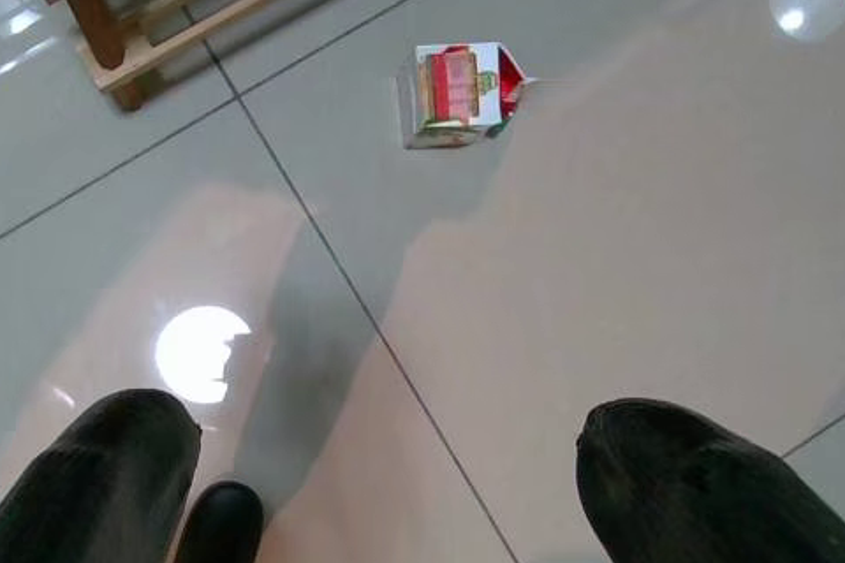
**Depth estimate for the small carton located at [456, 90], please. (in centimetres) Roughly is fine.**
I'd estimate 60 centimetres.

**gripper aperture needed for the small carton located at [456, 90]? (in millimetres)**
Somewhere near 108 millimetres.

